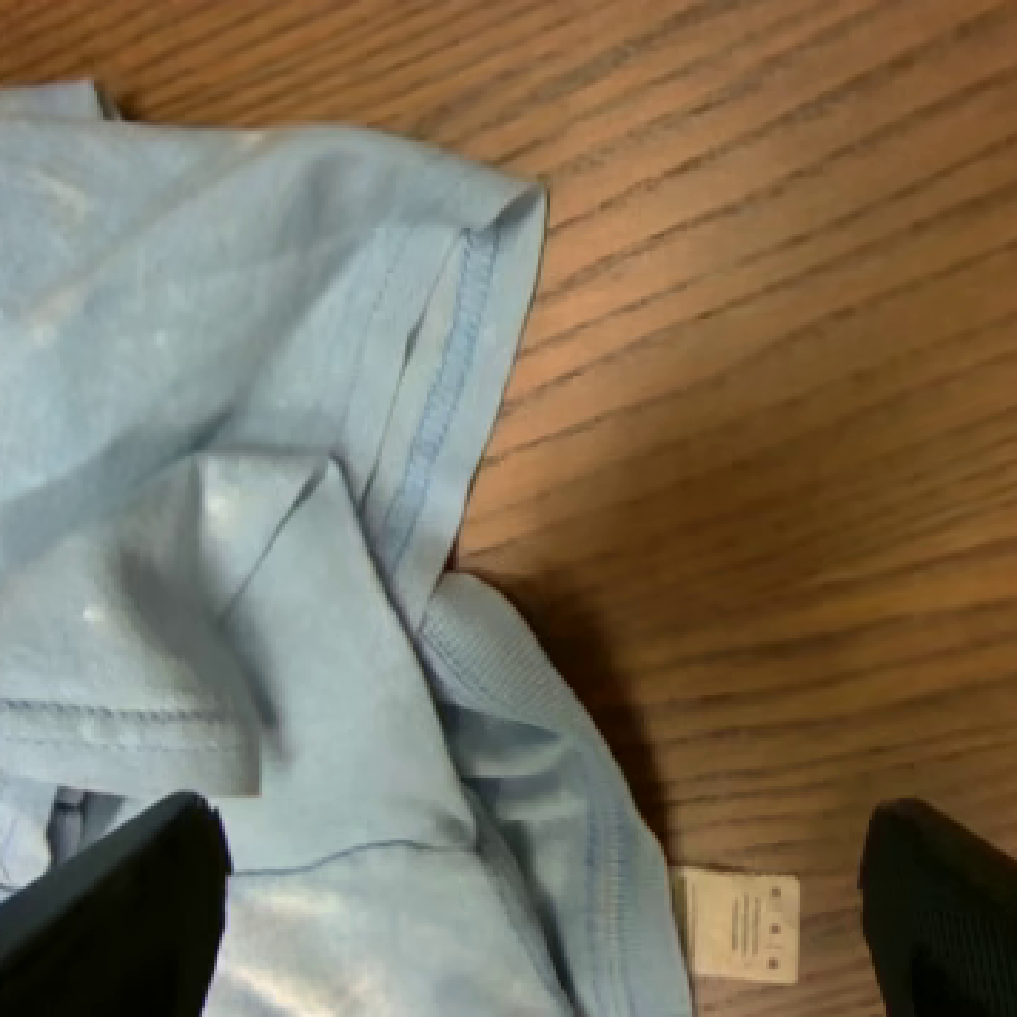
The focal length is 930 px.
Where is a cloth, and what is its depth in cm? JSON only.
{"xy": [58, 451], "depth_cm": 18.1}
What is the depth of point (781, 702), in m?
0.198
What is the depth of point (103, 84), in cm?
20.0
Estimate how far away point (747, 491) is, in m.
0.193
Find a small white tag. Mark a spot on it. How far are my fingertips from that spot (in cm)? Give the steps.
Where the fingertips would meet: at (539, 848), depth ~ 9.5 cm
Small white tag: at (736, 907), depth ~ 20.6 cm
Ahead = object depth - fingertip depth = 20.6 - 9.5 = 11.1 cm
Right of the fingertips ~ 4.4 cm
Down from the fingertips ~ 5.4 cm
Distance = sqrt(ahead**2 + right**2 + down**2) = sqrt(11.1**2 + 4.4**2 + 5.4**2) = 13.1 cm
